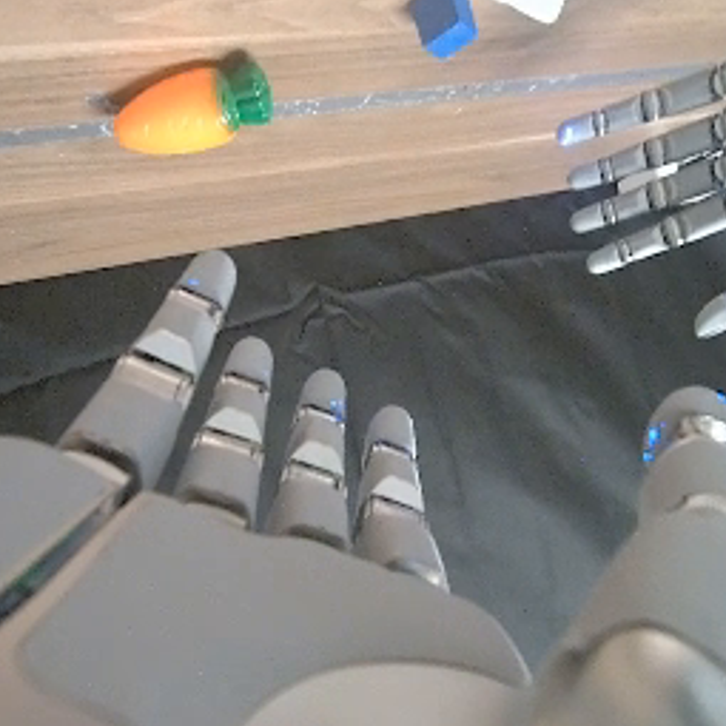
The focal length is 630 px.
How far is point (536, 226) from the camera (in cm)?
78.0
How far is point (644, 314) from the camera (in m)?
0.811
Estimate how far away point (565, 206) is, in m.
0.800
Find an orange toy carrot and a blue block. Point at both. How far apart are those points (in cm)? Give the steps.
Orange toy carrot: pixel (186, 115), depth ≈ 35.0 cm
Blue block: pixel (439, 9), depth ≈ 36.4 cm
Difference in the image plane ≈ 15.6 cm
Depth difference = 36.4 - 35.0 = 1.4 cm
Distance = √(difference in the image plane² + depth difference²) = √(15.6² + 1.4²) = 15.7 cm
